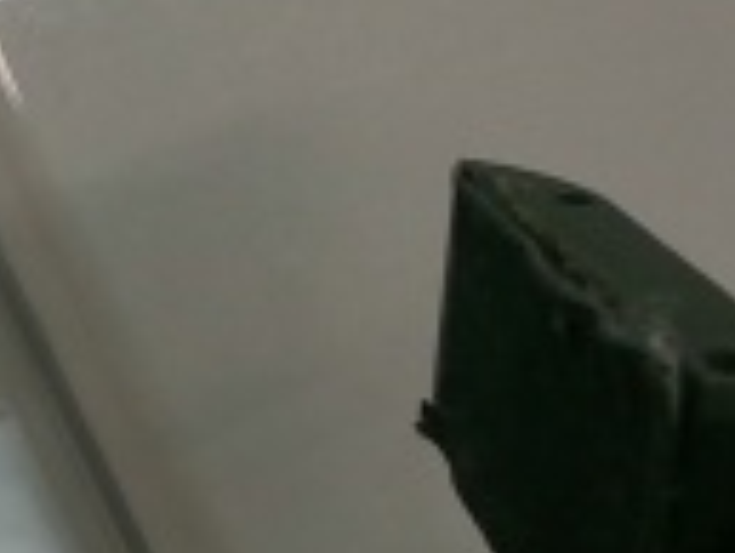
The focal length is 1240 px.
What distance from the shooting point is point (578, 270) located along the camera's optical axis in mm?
82

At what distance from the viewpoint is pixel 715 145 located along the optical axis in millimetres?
160

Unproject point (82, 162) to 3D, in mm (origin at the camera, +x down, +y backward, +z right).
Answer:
(-9, -102, -24)

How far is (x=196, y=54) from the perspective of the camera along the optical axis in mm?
113

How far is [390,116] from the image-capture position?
0.129m

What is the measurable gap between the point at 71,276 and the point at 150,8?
0.092 feet

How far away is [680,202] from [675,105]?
12 millimetres

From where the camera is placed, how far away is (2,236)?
3.80 inches

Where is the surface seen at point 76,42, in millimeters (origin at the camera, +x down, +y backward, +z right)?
(-20, -105, -25)

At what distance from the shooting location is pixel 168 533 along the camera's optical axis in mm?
100

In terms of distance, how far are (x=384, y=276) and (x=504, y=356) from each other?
0.037 m

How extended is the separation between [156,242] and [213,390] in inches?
0.52

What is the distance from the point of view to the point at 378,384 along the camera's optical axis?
11.6 cm

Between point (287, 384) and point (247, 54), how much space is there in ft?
0.104

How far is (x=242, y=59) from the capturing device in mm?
117

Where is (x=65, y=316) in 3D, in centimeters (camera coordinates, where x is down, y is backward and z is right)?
(0.3, -9.8, -2.4)

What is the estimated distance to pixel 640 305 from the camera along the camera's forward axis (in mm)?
77
